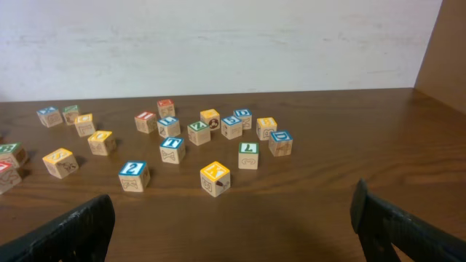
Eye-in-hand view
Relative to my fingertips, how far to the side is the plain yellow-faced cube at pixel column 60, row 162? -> Estimate: 250 millimetres left.
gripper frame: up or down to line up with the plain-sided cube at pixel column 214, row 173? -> To aim directly at the plain-sided cube at pixel column 214, row 173, the end effector must shift, in its own frame, down.
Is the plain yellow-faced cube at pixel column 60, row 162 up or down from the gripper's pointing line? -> To aim directly at the plain yellow-faced cube at pixel column 60, row 162, the end effector must shift, in its own frame, down.
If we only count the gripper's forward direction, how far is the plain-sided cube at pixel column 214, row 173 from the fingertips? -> Around 189 millimetres to go.
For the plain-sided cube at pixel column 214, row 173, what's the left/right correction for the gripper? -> 23 millimetres left to line up with the plain-sided cube at pixel column 214, row 173.
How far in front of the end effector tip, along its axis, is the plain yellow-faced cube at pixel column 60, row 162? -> 218 millimetres more.
